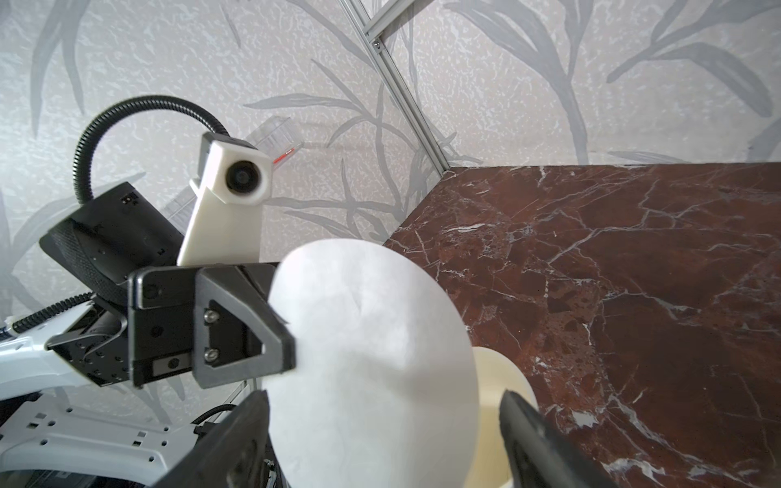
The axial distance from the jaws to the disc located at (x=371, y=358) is 2.2 centimetres.
